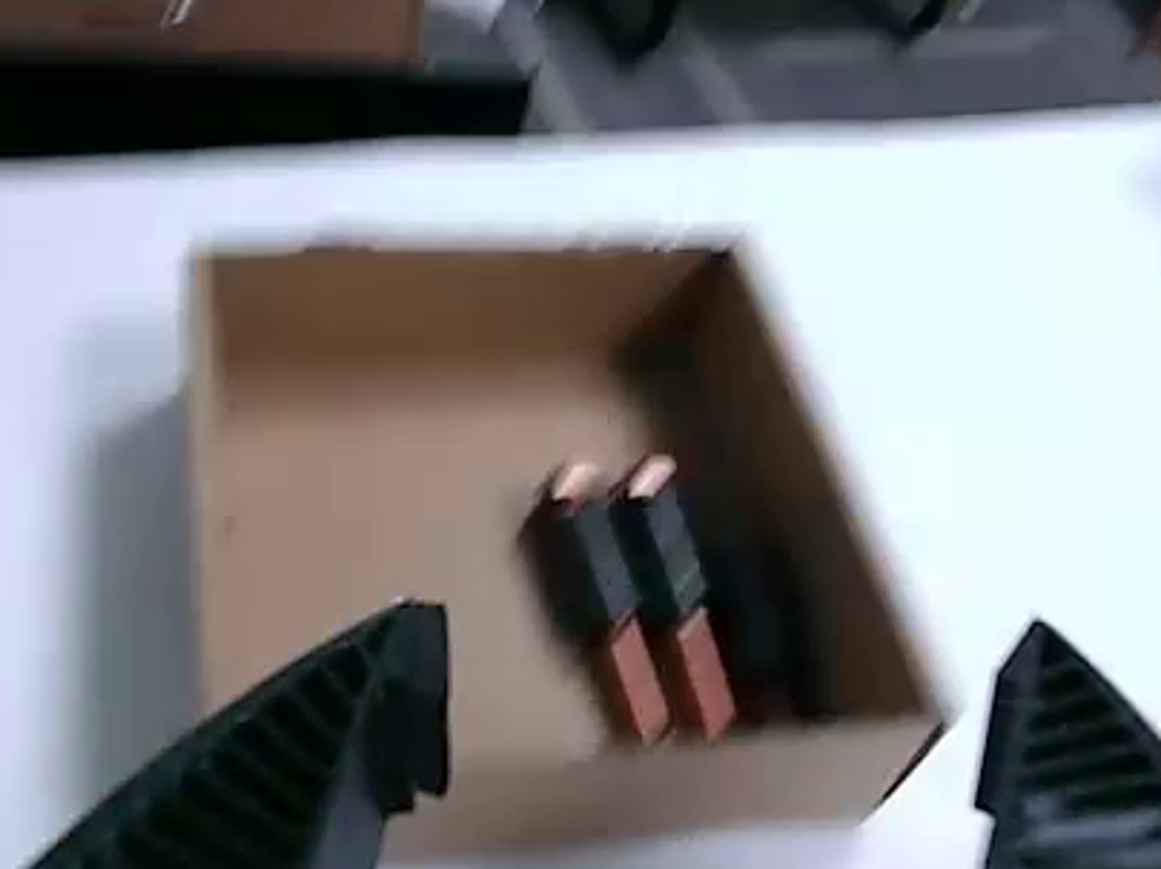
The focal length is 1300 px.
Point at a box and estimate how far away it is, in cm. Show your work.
Location: (385, 397)
Edge pixels: (543, 251), (577, 838)
Size in pixels = sqrt((577 - 543)^2 + (838 - 251)^2) = 588 px
Real size ≈ 14.5 cm
Distance from the camera = focal length * real size / size in pixels = 1300 * 14.5 / 588 = 32.1 cm
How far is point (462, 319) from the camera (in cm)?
34.7
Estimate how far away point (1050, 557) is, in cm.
34.6
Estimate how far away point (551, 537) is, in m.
0.317
